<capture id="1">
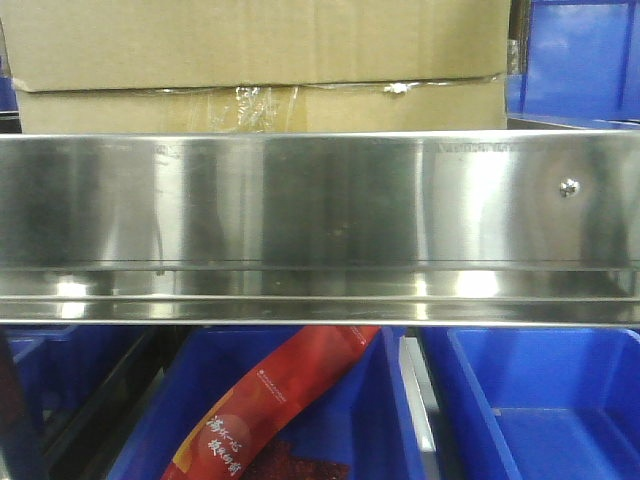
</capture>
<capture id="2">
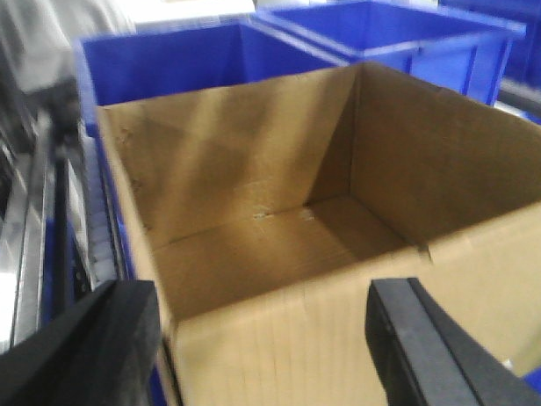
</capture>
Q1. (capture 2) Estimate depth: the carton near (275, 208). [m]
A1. About 0.606 m.

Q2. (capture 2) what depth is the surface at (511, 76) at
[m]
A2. That's 0.922 m.

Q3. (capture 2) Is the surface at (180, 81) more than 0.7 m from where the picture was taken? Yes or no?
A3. yes

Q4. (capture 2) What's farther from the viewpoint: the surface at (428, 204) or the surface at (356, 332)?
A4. I'd go with the surface at (428, 204).

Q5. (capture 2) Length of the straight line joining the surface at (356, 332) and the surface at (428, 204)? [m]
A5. It's about 0.315 m.

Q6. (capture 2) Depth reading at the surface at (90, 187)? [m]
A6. Around 0.495 m.

